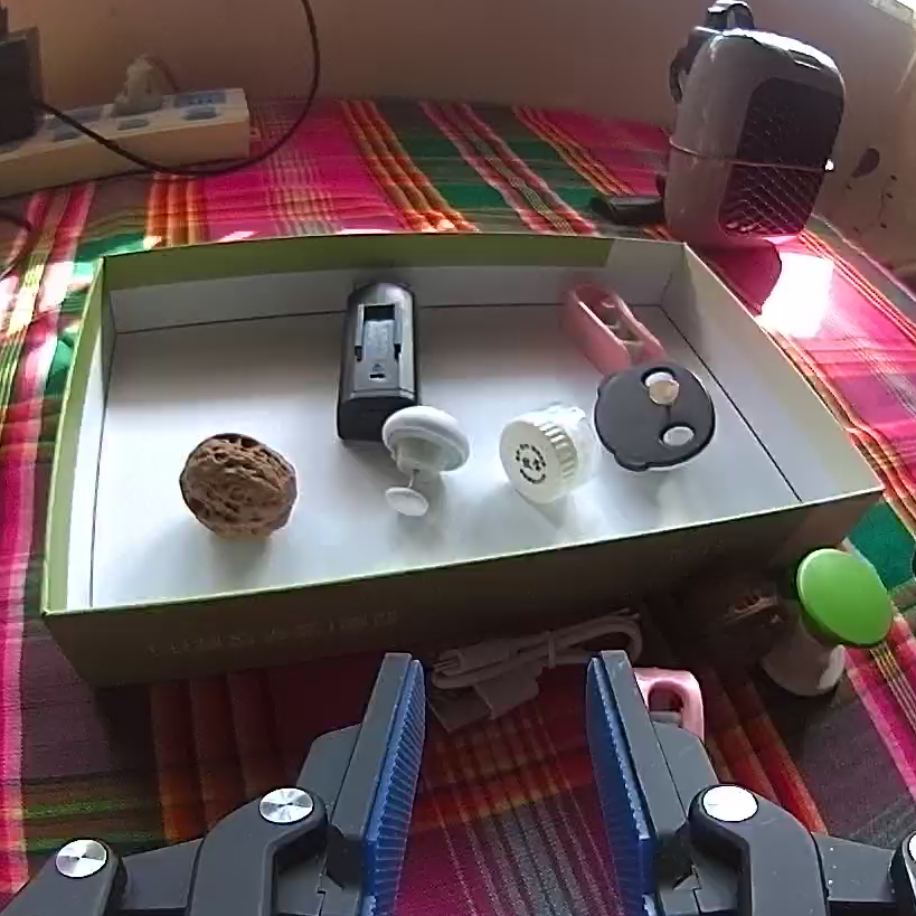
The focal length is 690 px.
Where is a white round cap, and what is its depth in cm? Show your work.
Position in the image: (548, 446)
Edges: (504, 469), (595, 438)
Size in pixels = sqrt((595 - 504)^2 + (469 - 438)^2) = 96 px
Actual size: about 2.9 cm
Distance = focal length * actual size / size in pixels = 690 * 2.9 / 96 = 20.8 cm
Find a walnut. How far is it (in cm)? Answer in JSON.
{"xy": [237, 487], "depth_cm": 16.4}
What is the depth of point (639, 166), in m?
0.46
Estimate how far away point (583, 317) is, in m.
0.26
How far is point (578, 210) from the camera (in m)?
0.38
